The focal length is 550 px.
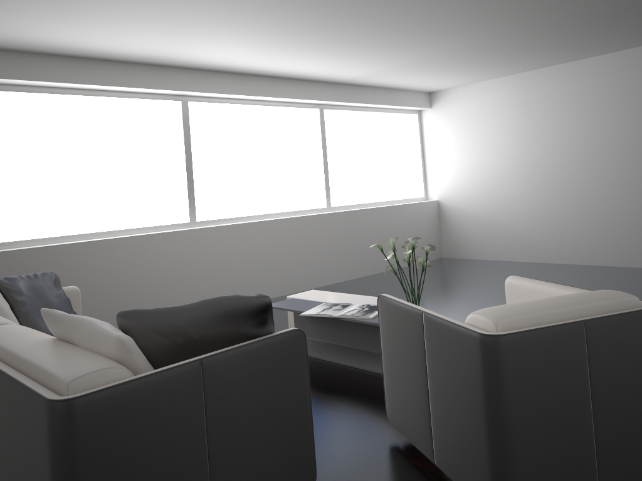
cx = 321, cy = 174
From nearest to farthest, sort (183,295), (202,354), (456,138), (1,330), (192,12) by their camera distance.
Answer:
1. (202,354)
2. (1,330)
3. (192,12)
4. (183,295)
5. (456,138)

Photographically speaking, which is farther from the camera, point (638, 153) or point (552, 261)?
point (552, 261)

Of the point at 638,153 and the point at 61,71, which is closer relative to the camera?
the point at 61,71

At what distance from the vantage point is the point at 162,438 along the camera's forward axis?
5.43ft

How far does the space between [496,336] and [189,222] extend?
441cm

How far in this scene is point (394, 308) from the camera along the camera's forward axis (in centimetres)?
244

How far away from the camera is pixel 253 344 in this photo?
1924 millimetres

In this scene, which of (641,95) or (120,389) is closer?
(120,389)

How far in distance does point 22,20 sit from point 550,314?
3804 millimetres

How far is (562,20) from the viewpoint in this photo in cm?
488

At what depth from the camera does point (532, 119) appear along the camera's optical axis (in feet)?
23.5

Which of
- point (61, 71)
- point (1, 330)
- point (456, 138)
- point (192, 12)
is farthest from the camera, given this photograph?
point (456, 138)

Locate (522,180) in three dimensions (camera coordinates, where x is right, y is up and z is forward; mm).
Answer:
(2670, -84, 7312)

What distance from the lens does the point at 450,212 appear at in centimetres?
817

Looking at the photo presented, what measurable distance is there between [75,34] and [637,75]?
5819 mm

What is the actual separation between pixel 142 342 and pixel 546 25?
4510 millimetres

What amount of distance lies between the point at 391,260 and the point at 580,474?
5.67 metres

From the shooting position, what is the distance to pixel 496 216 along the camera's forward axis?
761cm

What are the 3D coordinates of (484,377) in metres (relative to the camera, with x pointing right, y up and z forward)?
(0.53, -0.67, 1.81)

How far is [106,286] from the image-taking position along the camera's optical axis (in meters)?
4.93

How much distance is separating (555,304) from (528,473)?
56 centimetres

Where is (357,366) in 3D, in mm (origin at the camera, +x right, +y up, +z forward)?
(233, -1242, 3561)

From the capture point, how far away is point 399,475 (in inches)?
87.6
